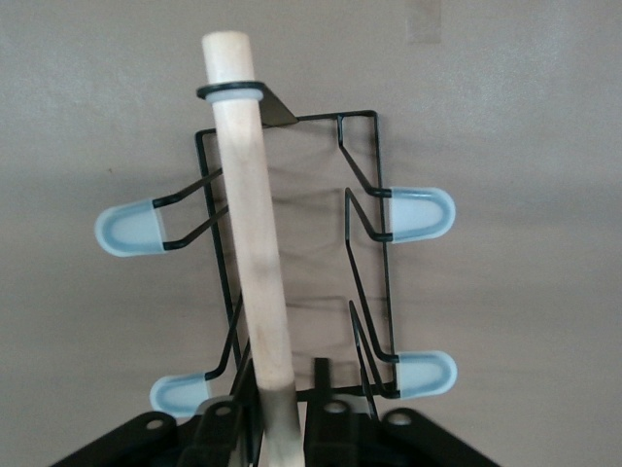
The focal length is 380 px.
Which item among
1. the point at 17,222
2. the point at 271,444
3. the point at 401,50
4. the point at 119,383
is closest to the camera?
the point at 271,444

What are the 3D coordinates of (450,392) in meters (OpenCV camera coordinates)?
(0.118, 0.134, 0.323)

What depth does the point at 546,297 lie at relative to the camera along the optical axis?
0.300 metres

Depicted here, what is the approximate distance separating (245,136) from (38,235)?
284 millimetres

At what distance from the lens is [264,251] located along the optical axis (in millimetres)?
106

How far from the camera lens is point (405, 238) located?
0.460 feet

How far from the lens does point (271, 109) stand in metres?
0.170

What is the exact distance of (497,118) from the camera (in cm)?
26.8

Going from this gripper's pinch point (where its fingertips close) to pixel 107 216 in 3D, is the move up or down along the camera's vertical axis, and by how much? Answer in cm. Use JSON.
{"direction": "up", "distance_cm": 7.0}

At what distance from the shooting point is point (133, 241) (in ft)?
0.454

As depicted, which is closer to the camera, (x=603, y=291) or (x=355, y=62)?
(x=355, y=62)

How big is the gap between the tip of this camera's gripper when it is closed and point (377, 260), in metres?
0.151

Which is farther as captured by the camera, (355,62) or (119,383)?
(119,383)

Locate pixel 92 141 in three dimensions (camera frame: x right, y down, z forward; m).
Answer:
(-0.165, -0.072, 0.278)

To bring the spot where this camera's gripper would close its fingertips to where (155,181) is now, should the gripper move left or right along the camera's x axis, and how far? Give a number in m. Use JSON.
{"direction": "left", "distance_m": 0.110}

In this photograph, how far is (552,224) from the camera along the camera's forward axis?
286 mm

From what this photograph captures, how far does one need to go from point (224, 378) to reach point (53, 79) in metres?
0.266

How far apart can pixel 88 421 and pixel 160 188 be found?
9.04 inches

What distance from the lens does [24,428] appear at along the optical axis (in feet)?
1.124

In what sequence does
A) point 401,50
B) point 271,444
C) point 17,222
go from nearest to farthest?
1. point 271,444
2. point 401,50
3. point 17,222

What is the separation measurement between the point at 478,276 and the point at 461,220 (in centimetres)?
4.9

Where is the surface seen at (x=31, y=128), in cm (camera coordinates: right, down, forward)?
(-21.0, -8.1, 27.7)

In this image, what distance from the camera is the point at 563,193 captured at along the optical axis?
11.02 inches

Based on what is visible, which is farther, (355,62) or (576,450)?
(576,450)

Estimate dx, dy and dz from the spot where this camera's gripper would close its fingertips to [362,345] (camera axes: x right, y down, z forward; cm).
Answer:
(5.1, 2.8, 14.9)

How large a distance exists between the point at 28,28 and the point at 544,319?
0.443 m

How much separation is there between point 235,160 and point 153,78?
0.212 meters
